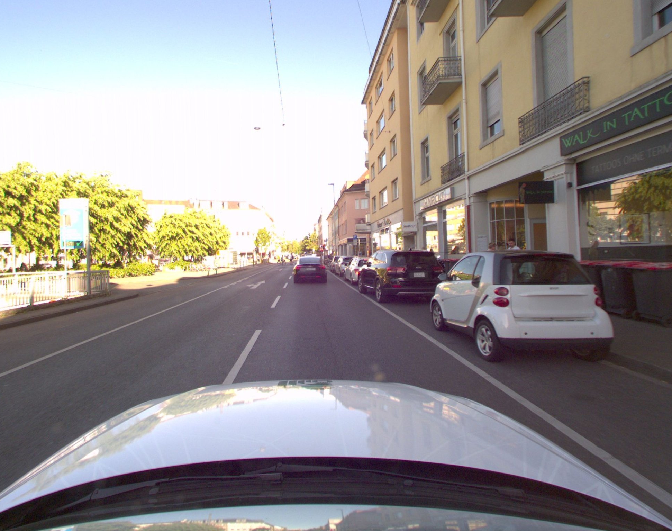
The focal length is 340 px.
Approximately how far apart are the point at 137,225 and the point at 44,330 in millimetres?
21079

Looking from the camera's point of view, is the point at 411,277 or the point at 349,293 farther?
the point at 349,293

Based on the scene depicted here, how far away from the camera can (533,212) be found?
13.2 meters

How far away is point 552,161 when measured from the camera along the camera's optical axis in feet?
31.9

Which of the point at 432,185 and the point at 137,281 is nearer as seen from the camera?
the point at 432,185

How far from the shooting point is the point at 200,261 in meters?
41.0

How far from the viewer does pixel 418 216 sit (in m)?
20.5

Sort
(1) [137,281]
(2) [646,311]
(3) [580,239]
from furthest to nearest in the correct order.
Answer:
(1) [137,281]
(3) [580,239]
(2) [646,311]

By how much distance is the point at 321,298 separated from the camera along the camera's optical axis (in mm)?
11833

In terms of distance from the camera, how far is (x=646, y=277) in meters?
6.54

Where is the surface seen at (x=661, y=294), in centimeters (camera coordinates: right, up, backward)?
(549, -47, -642)

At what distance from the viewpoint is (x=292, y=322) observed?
764 cm

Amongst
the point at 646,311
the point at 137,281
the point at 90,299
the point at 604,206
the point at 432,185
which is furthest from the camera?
the point at 137,281

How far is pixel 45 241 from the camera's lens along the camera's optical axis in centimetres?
1886

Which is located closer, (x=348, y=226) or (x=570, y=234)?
(x=570, y=234)

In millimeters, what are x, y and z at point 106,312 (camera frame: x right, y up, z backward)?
(-7124, -1441, -9695)

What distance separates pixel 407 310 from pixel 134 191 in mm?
25442

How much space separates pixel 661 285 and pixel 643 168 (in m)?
2.75

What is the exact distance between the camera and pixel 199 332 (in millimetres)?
6597

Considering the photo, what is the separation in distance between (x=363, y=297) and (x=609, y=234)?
22.6 ft

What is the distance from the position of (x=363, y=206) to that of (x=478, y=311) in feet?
160

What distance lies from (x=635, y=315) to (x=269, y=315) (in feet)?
24.3

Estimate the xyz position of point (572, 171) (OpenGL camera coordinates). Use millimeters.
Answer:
(6003, 2409, -9290)
